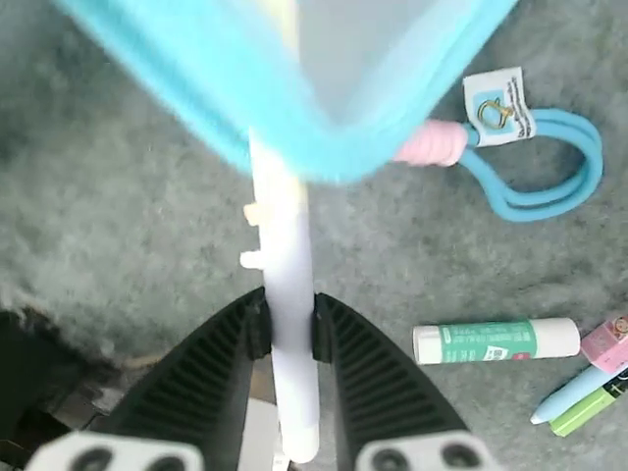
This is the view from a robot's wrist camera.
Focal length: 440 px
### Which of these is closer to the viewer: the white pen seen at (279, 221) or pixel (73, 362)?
The white pen seen at (279, 221)

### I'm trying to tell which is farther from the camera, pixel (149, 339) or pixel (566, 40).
Pixel (149, 339)

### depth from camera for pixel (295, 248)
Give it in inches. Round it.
5 inches

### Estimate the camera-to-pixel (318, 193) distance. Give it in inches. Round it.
8 inches

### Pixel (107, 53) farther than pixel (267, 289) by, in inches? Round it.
2 inches

